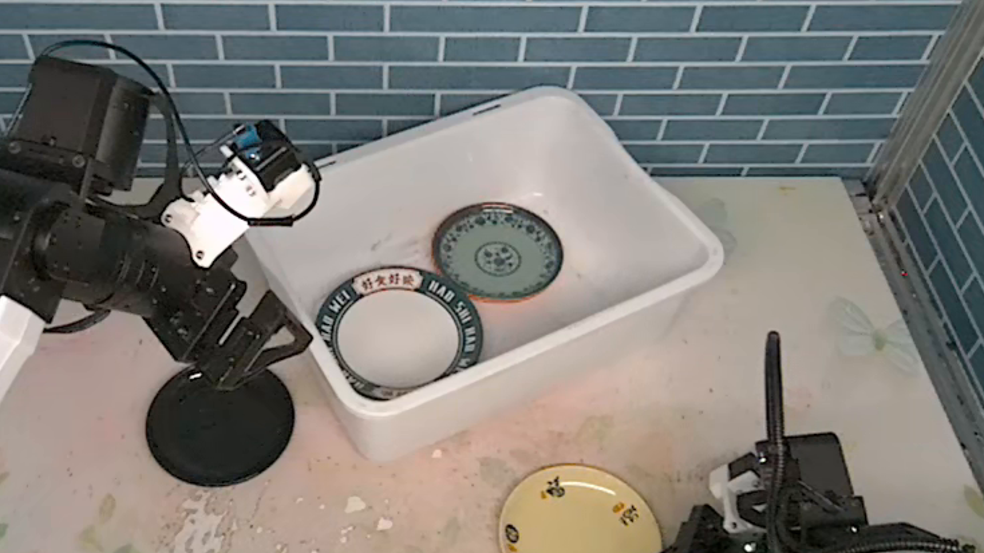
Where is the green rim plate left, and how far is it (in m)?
(394, 334), 1.068 m
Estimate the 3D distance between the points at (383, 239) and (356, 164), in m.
0.133
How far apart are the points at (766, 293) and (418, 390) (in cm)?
50.6
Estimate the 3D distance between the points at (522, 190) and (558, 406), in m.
0.298
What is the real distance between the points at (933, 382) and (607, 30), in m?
0.523
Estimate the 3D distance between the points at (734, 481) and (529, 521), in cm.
19.2
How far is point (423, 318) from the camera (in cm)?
108.3
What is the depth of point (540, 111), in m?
1.122
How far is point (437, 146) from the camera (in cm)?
107.5
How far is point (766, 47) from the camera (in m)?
1.118
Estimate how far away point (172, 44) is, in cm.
111.2
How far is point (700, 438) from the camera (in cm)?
101.7
